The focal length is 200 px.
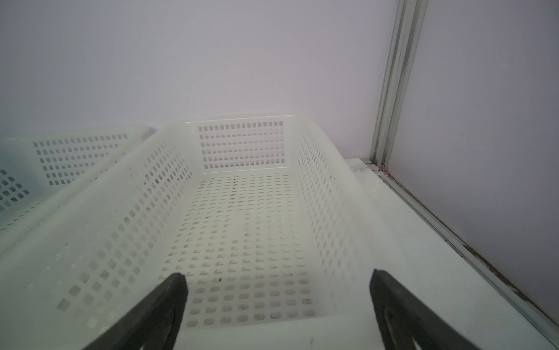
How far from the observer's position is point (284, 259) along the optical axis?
234 millimetres

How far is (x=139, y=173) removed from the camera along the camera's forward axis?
0.819ft

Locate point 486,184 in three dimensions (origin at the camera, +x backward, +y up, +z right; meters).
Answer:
(-0.259, -0.019, 0.279)

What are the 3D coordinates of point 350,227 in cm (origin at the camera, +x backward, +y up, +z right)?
(-16.7, -4.6, 6.4)

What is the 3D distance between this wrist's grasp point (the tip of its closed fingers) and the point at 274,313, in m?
0.122

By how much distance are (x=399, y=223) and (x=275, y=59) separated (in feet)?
1.047

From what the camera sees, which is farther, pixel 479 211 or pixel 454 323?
pixel 479 211

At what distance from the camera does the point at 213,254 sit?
9.60 inches

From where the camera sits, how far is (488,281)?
209 mm

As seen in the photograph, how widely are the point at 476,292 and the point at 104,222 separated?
1.232 ft

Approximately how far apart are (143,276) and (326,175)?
0.230 metres

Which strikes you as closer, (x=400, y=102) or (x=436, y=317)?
(x=436, y=317)

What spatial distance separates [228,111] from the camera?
38.4 cm

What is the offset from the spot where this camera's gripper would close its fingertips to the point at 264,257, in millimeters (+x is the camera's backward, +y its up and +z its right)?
(-142, -49, -13)

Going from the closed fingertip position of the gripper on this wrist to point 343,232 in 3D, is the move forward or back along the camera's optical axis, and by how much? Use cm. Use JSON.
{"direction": "forward", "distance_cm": 8.3}

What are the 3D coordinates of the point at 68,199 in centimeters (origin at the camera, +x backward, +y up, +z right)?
(-18.5, -2.7, -19.6)

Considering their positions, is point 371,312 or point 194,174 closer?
point 371,312

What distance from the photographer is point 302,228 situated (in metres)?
0.268

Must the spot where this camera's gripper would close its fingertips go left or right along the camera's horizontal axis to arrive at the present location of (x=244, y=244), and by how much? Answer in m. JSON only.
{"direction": "left", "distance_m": 0.039}

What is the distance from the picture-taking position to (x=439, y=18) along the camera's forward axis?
0.974 feet

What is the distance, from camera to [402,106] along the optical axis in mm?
389

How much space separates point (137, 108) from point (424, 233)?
1.638ft

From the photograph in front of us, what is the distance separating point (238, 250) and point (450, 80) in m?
0.380

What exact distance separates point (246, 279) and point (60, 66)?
0.428m

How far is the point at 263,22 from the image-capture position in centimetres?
32.5

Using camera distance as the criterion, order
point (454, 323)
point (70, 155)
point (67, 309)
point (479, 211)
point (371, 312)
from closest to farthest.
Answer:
point (371, 312)
point (67, 309)
point (454, 323)
point (479, 211)
point (70, 155)

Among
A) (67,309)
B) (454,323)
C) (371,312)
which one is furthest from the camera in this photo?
(454,323)
